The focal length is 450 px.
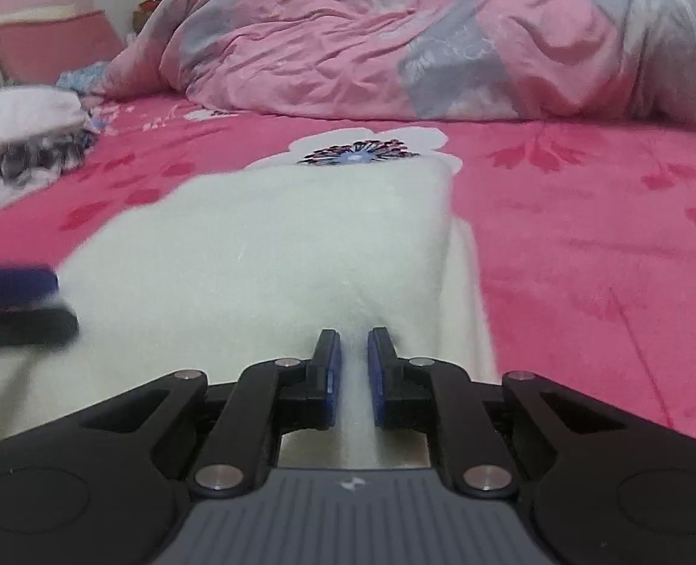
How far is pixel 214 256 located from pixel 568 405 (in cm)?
15.6

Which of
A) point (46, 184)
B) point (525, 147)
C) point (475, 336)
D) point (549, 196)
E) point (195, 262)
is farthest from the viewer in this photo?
point (46, 184)

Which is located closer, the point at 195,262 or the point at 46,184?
the point at 195,262

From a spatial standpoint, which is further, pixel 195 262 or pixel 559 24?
pixel 559 24

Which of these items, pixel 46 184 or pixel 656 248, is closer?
pixel 656 248

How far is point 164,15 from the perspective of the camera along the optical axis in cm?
98.7

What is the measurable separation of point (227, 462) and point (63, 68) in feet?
5.486

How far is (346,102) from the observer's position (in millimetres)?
633

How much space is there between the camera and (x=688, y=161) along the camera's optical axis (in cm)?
43.1

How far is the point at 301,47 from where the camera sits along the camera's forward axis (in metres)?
0.753

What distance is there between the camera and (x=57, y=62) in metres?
1.188

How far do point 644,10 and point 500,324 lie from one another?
0.572 meters

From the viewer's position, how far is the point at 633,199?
0.351 m

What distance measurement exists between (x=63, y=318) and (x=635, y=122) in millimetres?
720

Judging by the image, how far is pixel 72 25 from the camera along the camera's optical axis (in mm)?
1269

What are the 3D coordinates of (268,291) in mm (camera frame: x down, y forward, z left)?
(4, 167, 29)

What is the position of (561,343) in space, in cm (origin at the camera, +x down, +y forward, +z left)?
(3.2, 20.6, -10.5)

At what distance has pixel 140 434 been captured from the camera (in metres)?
0.066

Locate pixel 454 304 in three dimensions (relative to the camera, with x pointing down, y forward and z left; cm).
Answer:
(0.9, 16.8, -4.0)

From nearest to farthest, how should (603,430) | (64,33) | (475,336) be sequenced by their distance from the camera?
(603,430) → (475,336) → (64,33)

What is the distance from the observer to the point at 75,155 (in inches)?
24.61

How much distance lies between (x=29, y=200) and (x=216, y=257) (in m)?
0.510

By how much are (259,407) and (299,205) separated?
15.6 centimetres
